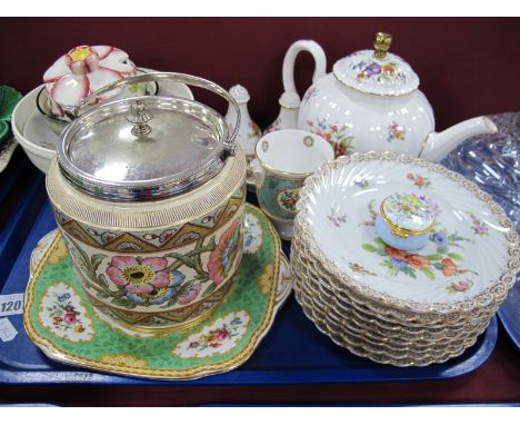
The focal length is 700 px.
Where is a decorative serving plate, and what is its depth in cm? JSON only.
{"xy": [159, 352], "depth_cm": 60.3}
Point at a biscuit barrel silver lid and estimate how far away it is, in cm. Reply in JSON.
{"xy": [145, 144], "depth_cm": 55.4}
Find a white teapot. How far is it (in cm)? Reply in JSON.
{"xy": [372, 104], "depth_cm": 67.6}
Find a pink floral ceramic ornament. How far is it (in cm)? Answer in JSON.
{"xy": [85, 75], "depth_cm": 66.4}
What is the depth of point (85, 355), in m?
0.59
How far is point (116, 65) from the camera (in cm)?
68.1
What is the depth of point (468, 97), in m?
0.83
